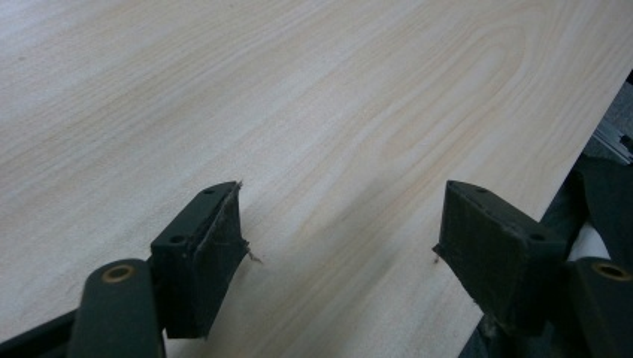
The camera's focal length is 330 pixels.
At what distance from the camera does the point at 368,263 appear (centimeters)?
11.7 cm

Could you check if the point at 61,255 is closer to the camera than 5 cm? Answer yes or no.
no

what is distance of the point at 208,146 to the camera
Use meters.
0.120 m

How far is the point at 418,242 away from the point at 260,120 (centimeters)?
7.8 cm

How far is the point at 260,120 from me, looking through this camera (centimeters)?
12.9 cm

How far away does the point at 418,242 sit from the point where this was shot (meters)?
0.124 m

